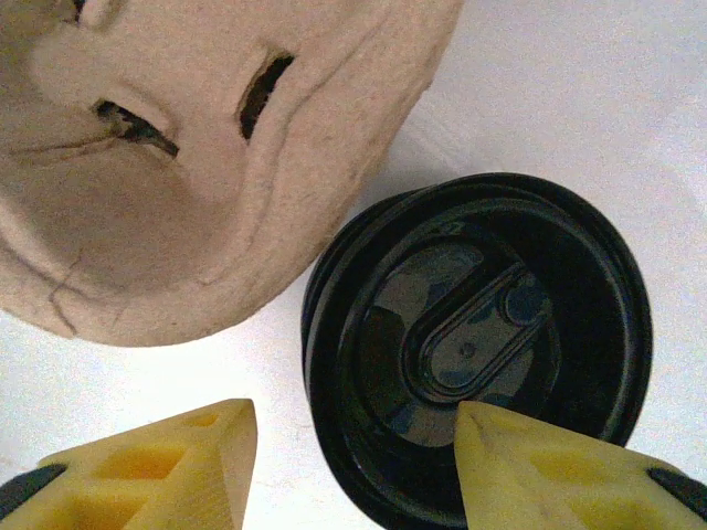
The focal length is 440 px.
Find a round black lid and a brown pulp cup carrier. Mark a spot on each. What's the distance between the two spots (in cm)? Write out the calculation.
Round black lid: pixel (474, 331), depth ≈ 11.9 cm
Brown pulp cup carrier: pixel (166, 166), depth ≈ 10.3 cm
Difference in the image plane ≈ 8.8 cm
Depth difference = 11.9 - 10.3 = 1.6 cm
Total distance = sqrt(difference in the image plane^2 + depth difference^2) = sqrt(8.8^2 + 1.6^2) = 8.9 cm
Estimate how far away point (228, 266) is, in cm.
6.7
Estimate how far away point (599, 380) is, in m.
0.12
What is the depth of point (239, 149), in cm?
10.2
